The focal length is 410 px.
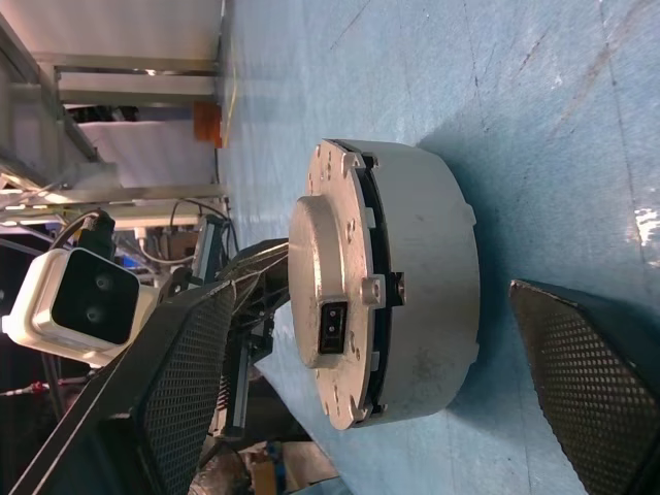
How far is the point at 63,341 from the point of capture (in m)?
0.184

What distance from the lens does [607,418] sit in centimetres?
6.7

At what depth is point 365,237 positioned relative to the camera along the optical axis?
0.103m

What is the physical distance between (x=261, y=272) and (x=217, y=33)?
852 millimetres

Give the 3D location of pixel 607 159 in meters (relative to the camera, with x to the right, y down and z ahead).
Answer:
(0.061, -0.019, 0.087)

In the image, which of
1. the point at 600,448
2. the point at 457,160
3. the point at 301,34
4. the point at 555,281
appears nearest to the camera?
the point at 600,448

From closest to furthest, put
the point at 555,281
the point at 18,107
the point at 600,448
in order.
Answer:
the point at 600,448 < the point at 555,281 < the point at 18,107

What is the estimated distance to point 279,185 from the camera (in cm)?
40.2

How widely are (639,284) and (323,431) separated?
27.8 cm

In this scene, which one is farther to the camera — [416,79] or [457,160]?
[416,79]

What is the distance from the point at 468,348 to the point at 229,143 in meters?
0.821

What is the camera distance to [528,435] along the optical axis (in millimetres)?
111

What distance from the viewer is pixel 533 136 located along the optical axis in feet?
0.344

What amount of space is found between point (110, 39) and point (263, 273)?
2.991 feet

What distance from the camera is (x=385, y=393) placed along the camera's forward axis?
0.361 ft

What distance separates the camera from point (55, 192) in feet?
2.957

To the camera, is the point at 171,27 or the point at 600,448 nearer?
the point at 600,448

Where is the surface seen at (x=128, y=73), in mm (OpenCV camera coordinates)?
(-465, -415, 955)

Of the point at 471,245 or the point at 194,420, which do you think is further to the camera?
the point at 471,245

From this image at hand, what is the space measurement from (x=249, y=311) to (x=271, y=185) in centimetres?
27.0

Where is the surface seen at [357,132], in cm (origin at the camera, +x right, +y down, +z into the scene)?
(1.7, -6.0, 21.1)

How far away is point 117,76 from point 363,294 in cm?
108.5

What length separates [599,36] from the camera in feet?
0.284
